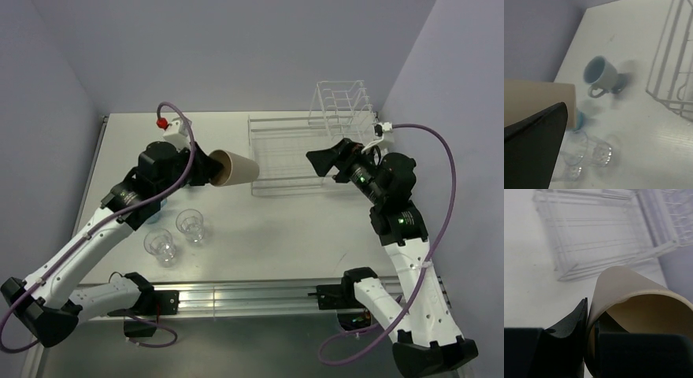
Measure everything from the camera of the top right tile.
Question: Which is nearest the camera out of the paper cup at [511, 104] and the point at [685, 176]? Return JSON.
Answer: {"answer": "paper cup at [511, 104]"}

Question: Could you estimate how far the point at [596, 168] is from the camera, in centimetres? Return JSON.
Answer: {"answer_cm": 61.5}

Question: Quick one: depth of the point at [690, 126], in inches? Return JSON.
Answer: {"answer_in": 18.2}

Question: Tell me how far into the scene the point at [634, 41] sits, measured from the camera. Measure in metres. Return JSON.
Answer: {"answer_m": 0.701}

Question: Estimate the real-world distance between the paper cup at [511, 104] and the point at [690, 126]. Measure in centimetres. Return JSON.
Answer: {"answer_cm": 34.3}

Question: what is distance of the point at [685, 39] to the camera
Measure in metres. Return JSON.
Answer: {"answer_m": 0.523}

